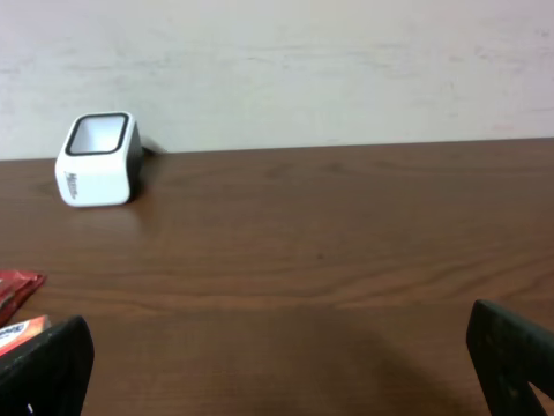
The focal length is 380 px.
### Out of the point at (x=398, y=99) and the point at (x=399, y=224), which is closer in?
the point at (x=399, y=224)

### Which is the more faraway one, the point at (x=453, y=331) or the point at (x=267, y=101)?
the point at (x=267, y=101)

### How far does the camera sit from the point at (x=91, y=191)? [m]
0.463 m

### how far away is the point at (x=256, y=32) from the camera in this shot
[m]
0.526 m

### Depth reading at the point at (x=510, y=119)? [m]
0.598 m

### Q: distance between the point at (x=267, y=101) and the point at (x=91, y=191)? [m]
0.283 m

